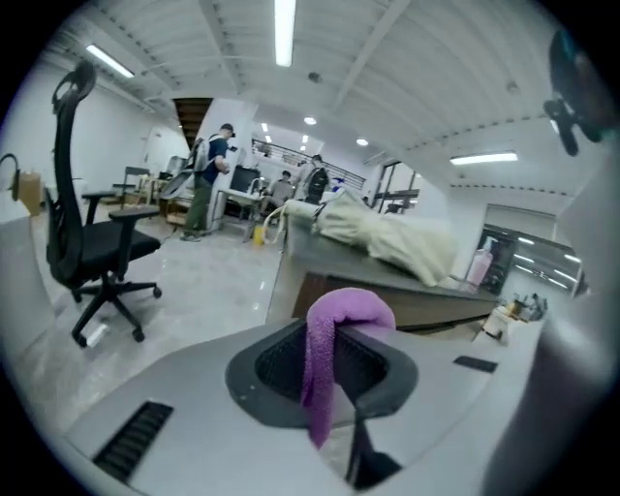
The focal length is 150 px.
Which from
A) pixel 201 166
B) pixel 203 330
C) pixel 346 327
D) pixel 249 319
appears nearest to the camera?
pixel 346 327

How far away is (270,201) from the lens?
309.0 cm

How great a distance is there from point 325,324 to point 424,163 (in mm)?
4189

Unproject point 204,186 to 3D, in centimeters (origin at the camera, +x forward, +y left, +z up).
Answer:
(166.3, 147.4, 85.0)

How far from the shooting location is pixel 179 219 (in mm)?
1972

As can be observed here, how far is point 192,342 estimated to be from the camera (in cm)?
56.6

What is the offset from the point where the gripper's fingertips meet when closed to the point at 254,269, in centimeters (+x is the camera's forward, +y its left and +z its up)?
(146.3, 65.8, -19.1)

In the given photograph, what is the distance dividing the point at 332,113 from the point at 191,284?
3.37 m

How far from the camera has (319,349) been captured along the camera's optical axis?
94mm

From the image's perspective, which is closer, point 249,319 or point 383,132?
point 249,319

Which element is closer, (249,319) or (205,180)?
(249,319)

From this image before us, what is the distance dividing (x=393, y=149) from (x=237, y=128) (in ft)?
10.31

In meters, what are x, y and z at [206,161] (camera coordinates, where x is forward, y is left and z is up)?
(1.454, 1.330, 1.100)

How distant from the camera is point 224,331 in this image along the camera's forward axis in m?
0.73

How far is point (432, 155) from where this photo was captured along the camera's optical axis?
2.25m

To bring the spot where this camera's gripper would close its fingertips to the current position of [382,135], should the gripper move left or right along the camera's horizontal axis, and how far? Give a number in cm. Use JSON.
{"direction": "right", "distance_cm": 142.6}

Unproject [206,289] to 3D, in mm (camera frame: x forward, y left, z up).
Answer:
(1003, 843, -330)

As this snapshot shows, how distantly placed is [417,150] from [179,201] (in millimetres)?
4938

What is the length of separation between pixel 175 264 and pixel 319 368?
1.65m

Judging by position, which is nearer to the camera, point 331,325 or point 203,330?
point 331,325

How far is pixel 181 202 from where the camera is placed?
2186 mm

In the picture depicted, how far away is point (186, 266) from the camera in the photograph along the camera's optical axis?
3.744 feet

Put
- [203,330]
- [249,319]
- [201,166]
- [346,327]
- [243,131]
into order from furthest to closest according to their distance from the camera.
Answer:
[243,131]
[201,166]
[249,319]
[203,330]
[346,327]

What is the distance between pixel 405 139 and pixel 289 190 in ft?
8.95

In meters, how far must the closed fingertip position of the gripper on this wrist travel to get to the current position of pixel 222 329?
0.94

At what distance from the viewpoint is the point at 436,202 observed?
3441 millimetres

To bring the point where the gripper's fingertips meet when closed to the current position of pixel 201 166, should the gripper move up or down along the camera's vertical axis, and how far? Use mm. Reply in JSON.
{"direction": "up", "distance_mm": 1095}
